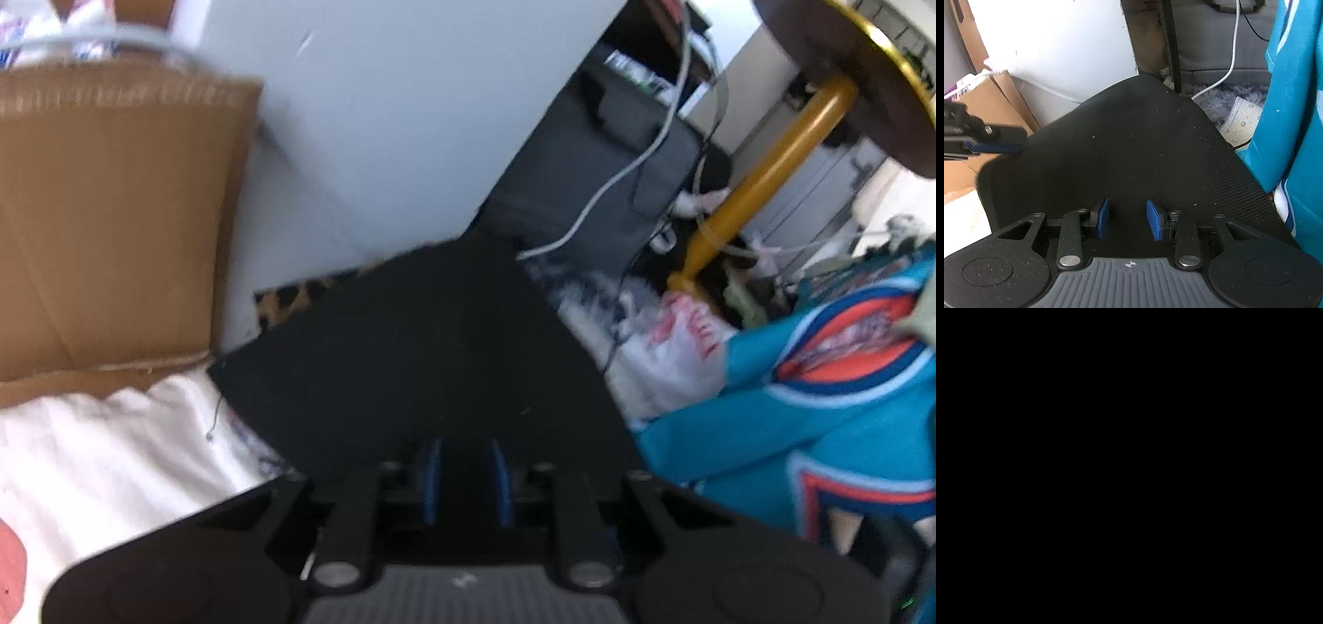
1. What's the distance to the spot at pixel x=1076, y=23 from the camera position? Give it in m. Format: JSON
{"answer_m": 0.281}
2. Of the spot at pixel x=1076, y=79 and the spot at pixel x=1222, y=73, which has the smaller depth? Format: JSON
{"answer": "spot at pixel x=1076, y=79"}
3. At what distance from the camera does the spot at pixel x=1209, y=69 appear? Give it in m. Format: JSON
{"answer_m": 0.501}
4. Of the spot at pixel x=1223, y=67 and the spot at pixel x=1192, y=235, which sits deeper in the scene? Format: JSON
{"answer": "spot at pixel x=1223, y=67"}
